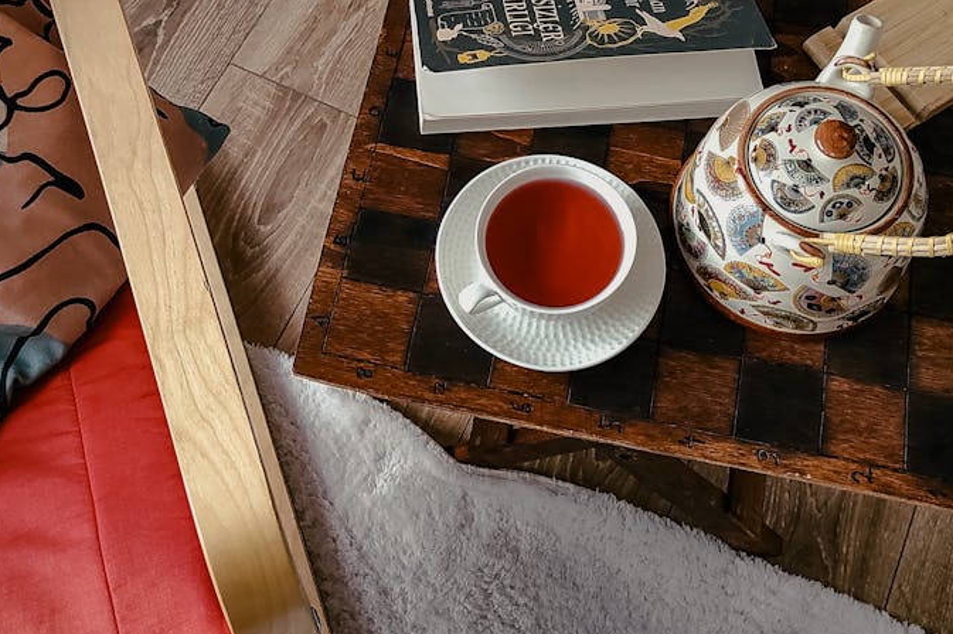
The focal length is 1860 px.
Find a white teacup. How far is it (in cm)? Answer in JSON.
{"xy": [550, 242], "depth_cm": 115.6}
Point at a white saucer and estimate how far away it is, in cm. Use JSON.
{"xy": [544, 329], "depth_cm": 114.2}
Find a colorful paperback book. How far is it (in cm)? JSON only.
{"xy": [579, 26], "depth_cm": 121.7}
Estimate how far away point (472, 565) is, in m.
1.572
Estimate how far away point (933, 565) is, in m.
1.577
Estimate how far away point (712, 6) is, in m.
1.223
